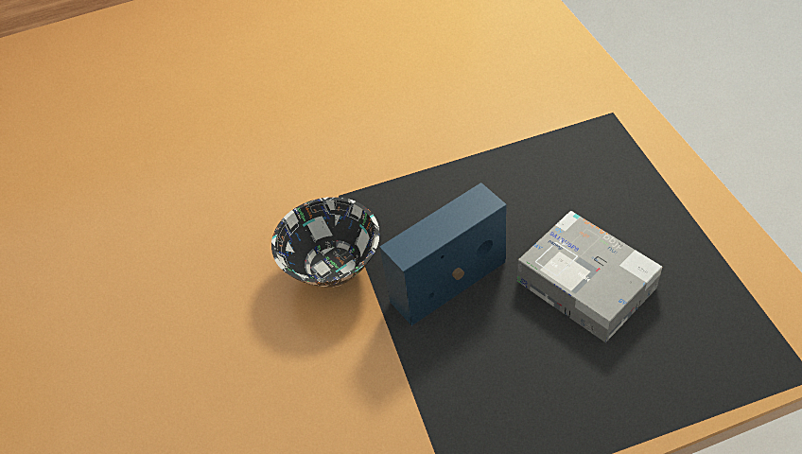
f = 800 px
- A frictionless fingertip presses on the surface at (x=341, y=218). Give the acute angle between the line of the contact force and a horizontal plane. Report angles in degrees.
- 30 deg.
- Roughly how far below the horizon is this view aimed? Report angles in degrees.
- 50 deg.
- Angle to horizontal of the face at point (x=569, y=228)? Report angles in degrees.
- 0 deg.
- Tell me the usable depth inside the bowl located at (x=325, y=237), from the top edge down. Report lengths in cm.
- 5 cm.
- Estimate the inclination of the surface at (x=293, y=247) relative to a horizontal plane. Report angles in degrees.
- 59 deg.
